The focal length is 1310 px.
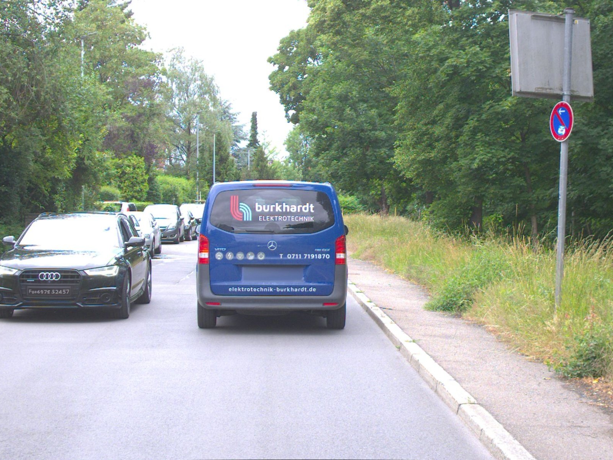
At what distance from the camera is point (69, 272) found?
56.7ft

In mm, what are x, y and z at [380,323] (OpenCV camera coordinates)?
(997, 1253, 17734)

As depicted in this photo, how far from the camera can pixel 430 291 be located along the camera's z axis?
955 inches

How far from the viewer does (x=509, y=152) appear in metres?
35.5

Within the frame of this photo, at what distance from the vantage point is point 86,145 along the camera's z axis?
39081 millimetres

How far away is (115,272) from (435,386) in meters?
7.38

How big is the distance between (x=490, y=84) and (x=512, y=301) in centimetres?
2123

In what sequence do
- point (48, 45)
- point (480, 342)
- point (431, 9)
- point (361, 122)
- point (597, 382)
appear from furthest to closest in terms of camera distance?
point (361, 122)
point (431, 9)
point (48, 45)
point (480, 342)
point (597, 382)

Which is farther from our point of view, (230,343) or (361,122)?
(361,122)

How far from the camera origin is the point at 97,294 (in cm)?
1754

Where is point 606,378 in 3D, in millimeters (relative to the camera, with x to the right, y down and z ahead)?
(2494, 1222, 10938)

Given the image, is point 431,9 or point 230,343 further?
point 431,9

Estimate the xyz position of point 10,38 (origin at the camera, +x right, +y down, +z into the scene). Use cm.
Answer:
(-701, -450, 3102)

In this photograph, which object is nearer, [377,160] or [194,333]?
[194,333]

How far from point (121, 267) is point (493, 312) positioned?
501cm

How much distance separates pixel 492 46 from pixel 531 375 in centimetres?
2557

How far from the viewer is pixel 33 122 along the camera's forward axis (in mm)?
37208

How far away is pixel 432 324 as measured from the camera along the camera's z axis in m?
17.0

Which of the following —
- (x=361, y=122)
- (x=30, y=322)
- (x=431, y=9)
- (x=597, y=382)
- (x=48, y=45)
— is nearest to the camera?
(x=597, y=382)

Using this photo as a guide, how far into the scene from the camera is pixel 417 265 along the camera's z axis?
93.0ft

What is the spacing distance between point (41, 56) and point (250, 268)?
65.5 feet

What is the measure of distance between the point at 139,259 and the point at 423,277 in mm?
8998

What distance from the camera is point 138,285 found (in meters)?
18.2
